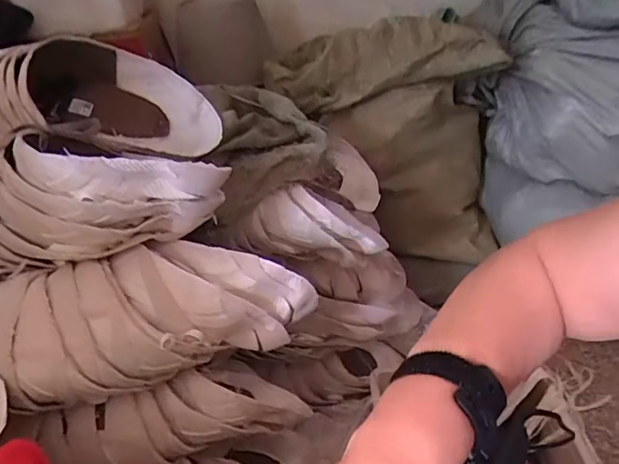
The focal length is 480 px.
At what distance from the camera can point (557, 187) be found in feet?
3.858

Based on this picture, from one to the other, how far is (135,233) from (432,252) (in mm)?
859

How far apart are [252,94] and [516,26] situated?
3.211ft

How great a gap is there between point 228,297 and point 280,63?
0.632 metres

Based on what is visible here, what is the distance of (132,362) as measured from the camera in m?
0.517

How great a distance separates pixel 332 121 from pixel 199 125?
1.483 ft

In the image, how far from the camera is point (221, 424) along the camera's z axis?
607 millimetres

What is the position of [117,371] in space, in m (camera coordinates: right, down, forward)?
(-0.205, 0.149, 0.514)

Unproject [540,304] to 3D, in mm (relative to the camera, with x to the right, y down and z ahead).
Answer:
(159, 50, 332)

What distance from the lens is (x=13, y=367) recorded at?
0.474 m

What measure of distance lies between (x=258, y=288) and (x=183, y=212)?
131 mm

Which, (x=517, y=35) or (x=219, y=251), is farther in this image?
(x=517, y=35)

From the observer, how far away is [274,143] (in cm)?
74.4

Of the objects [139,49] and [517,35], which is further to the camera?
[517,35]

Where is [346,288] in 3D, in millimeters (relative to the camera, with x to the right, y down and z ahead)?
(66, 100, 849)

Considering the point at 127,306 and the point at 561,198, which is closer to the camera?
the point at 127,306

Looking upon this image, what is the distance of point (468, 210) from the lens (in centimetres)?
124.4

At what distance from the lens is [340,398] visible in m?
0.935

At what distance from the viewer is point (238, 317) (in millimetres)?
573

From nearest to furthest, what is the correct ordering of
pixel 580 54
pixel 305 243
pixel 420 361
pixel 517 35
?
pixel 420 361 → pixel 305 243 → pixel 580 54 → pixel 517 35

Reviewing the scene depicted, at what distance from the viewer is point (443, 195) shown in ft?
3.914

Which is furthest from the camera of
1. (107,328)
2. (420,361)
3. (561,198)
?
(561,198)
